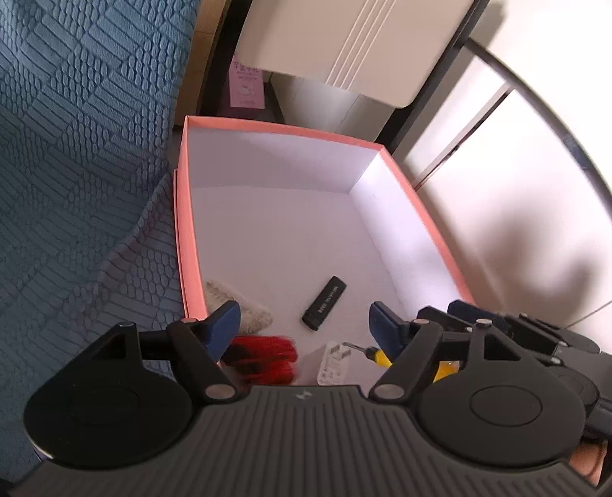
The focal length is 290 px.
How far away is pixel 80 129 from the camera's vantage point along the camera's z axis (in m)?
0.248

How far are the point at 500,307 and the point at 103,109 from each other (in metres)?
0.636

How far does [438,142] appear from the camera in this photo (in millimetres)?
483

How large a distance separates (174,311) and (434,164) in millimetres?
496

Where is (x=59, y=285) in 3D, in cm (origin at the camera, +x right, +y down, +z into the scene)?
(-28.2, 4.4, 24.0)

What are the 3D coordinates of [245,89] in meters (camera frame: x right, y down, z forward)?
(-0.195, -0.514, 0.838)

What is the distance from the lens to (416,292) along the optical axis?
1.311ft

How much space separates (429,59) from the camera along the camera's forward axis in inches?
13.76

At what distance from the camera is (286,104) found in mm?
895

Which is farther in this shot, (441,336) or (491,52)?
(491,52)

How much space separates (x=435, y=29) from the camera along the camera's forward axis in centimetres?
29.8

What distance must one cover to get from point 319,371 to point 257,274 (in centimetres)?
15.0

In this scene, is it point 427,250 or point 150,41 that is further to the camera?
point 427,250

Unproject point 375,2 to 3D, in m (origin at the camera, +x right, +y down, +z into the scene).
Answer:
(0.086, -0.296, 0.249)

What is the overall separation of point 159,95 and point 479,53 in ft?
1.695

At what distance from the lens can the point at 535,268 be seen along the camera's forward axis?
341 mm

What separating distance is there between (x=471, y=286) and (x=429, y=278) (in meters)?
0.143

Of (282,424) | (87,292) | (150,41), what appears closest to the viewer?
(282,424)

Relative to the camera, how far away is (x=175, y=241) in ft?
1.152

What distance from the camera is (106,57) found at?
20.0 cm

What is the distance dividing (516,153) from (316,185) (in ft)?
1.129

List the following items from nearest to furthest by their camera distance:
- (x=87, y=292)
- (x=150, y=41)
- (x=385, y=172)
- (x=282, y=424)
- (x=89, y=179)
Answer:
(x=282, y=424), (x=150, y=41), (x=87, y=292), (x=89, y=179), (x=385, y=172)

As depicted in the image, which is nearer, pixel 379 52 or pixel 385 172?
pixel 379 52
